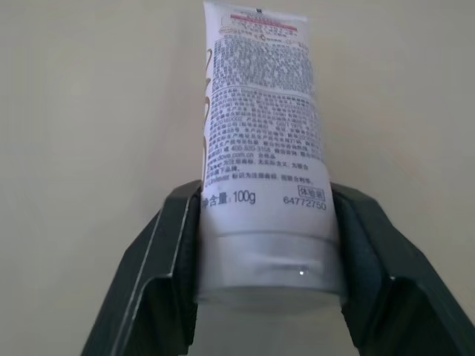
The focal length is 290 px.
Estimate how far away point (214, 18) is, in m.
0.114
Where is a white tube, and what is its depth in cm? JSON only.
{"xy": [269, 230], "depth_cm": 6.7}
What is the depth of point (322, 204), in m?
0.075
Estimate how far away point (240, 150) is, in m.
0.080
